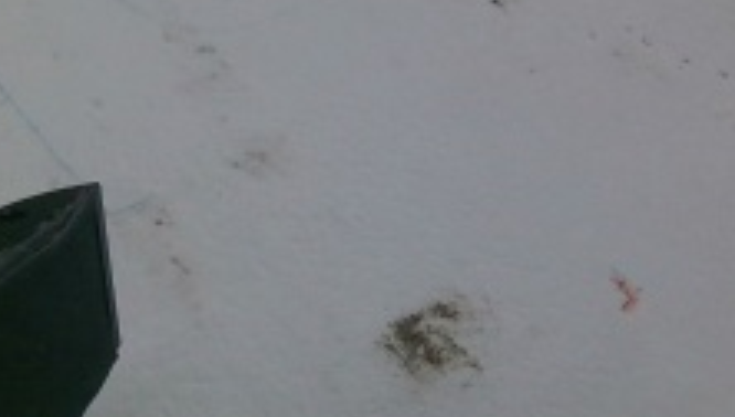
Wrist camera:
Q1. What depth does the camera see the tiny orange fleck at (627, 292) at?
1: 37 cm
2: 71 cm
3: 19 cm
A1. 3

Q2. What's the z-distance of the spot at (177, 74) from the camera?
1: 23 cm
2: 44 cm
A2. 1

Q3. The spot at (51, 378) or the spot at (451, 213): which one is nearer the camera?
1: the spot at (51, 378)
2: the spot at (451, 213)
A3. 1

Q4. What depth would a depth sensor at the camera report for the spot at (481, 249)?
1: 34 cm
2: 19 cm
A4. 2

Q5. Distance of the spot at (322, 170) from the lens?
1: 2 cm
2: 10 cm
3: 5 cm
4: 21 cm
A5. 4

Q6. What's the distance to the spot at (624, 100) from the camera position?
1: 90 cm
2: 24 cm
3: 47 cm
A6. 2

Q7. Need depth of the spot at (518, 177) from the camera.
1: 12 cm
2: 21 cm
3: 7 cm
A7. 2

